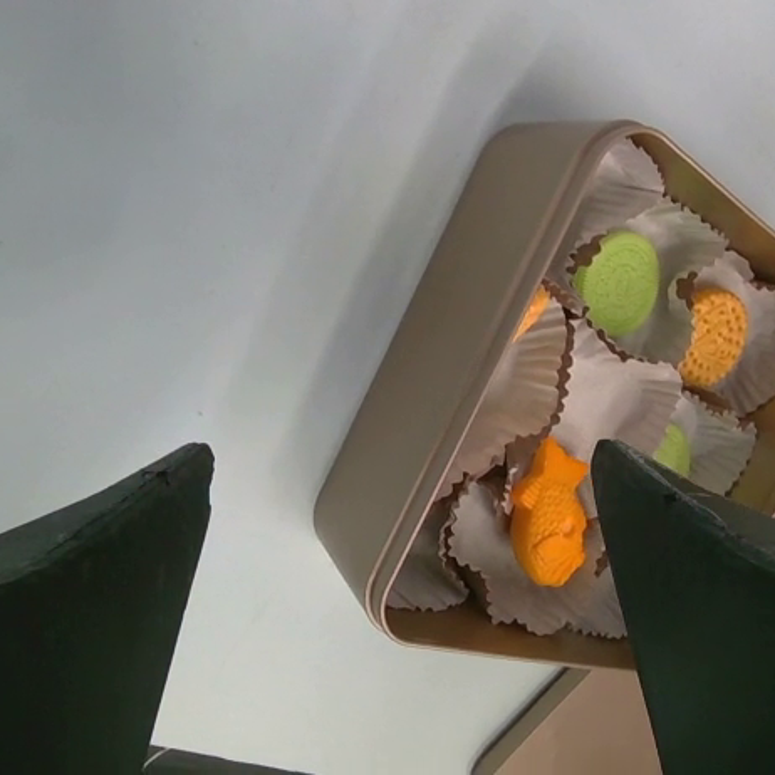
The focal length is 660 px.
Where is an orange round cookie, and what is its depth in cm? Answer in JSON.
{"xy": [722, 321], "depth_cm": 30.0}
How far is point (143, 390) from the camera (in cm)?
20.7
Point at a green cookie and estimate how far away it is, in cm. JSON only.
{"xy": [616, 284], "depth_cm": 26.9}
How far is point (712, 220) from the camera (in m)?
0.253
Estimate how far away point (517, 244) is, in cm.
20.0
